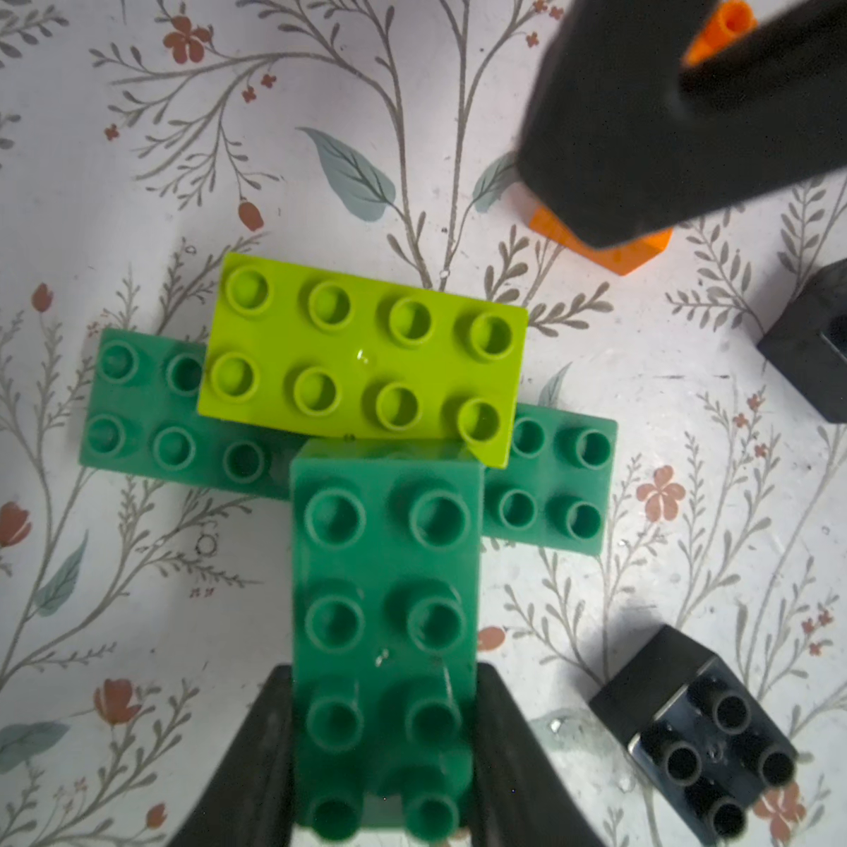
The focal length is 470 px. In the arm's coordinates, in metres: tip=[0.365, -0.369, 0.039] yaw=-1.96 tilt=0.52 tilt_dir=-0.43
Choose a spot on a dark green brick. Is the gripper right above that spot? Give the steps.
Dark green brick: pixel (383, 572)
Spot straight below the gripper: (391, 686)
Gap right in the picture: about -0.002 m
Gap up in the picture: about 0.026 m
Picture right, in the arm's axes = (cos(yaw), sin(yaw)) = (cos(-1.96), sin(-1.96)) = (-0.379, -0.925)
Picture up, in the arm's axes = (-sin(yaw), cos(yaw)) = (0.925, -0.379)
Move = gap right * picture right + gap up * picture up = -0.002 * (-0.379, -0.925) + 0.026 * (0.925, -0.379) = (0.025, -0.008) m
Goal = tip + move = (0.365, -0.369) + (0.025, -0.008) = (0.390, -0.377) m
Distance to move = sqrt(0.025^2 + (-0.008)^2) = 0.026 m
Lined up (within 0.02 m)? 0.026 >= 0.02, so no
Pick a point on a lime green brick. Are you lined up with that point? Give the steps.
Lime green brick: pixel (361, 361)
Spot straight below the gripper: (391, 686)
Gap right in the picture: about -0.006 m
Gap up in the picture: about 0.060 m
Picture right, in the arm's axes = (cos(yaw), sin(yaw)) = (cos(-1.96), sin(-1.96)) = (-0.379, -0.925)
Picture up, in the arm's axes = (-sin(yaw), cos(yaw)) = (0.925, -0.379)
Move = gap right * picture right + gap up * picture up = -0.006 * (-0.379, -0.925) + 0.060 * (0.925, -0.379) = (0.058, -0.017) m
Goal = tip + move = (0.365, -0.369) + (0.058, -0.017) = (0.423, -0.386) m
Distance to move = sqrt(0.058^2 + (-0.017)^2) = 0.060 m
Lined up (within 0.02 m)? 0.060 >= 0.02, so no
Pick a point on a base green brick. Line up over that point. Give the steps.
Base green brick: pixel (156, 425)
Spot straight below the gripper: (391, 686)
Gap right in the picture: about -0.058 m
Gap up in the picture: about 0.050 m
Picture right, in the arm's axes = (cos(yaw), sin(yaw)) = (cos(-1.96), sin(-1.96)) = (-0.379, -0.925)
Picture up, in the arm's axes = (-sin(yaw), cos(yaw)) = (0.925, -0.379)
Move = gap right * picture right + gap up * picture up = -0.058 * (-0.379, -0.925) + 0.050 * (0.925, -0.379) = (0.068, 0.035) m
Goal = tip + move = (0.365, -0.369) + (0.068, 0.035) = (0.433, -0.334) m
Distance to move = sqrt(0.068^2 + 0.035^2) = 0.076 m
Lined up before moving (within 0.02 m)? 0.076 >= 0.02, so no
